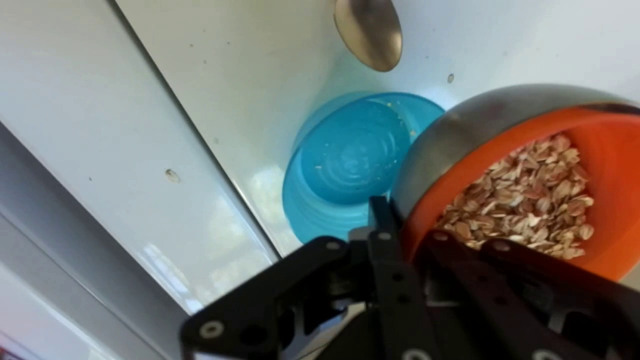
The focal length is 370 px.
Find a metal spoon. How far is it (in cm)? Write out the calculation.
Location: (367, 23)
Opposite edges: (340, 35), (401, 35)
Size in the image = 401 - 340 = 61 px
Actual size: about 3.5 cm
Depth = focal length * actual size / size in the image = 370 * 3.5 / 61 = 21.2 cm
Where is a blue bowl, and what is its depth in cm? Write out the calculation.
Location: (354, 140)
Opposite edges: (294, 233), (391, 92)
Size in the image = sqrt((391 - 294)^2 + (233 - 92)^2) = 171 px
Actual size: about 11.4 cm
Depth = focal length * actual size / size in the image = 370 * 11.4 / 171 = 24.7 cm
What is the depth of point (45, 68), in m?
0.19
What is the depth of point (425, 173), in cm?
13.4
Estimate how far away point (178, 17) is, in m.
0.20
